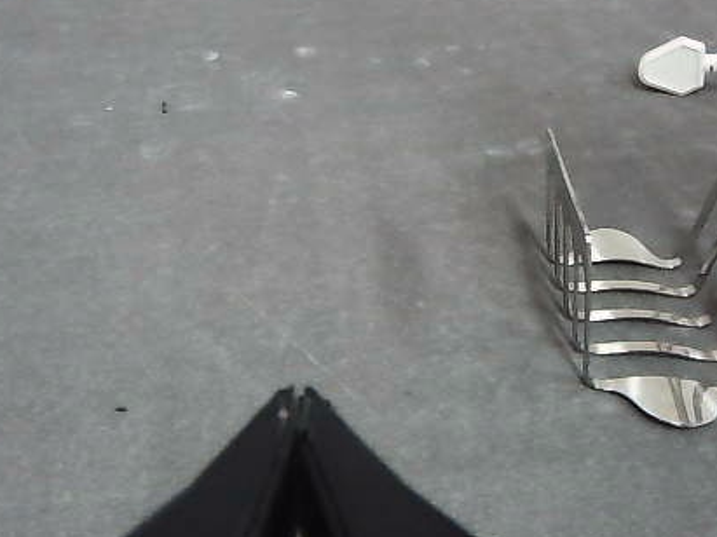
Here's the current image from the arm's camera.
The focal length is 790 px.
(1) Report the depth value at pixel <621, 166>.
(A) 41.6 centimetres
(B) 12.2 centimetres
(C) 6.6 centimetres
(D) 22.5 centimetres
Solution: (A)
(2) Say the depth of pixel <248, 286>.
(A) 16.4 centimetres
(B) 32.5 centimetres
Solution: (B)
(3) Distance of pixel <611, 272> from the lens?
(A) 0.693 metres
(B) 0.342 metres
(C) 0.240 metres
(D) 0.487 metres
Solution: (B)
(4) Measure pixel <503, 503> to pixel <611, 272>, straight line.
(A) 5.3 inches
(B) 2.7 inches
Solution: (A)
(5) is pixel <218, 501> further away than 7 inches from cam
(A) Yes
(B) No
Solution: (B)
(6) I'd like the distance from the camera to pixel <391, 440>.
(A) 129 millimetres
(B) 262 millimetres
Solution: (B)
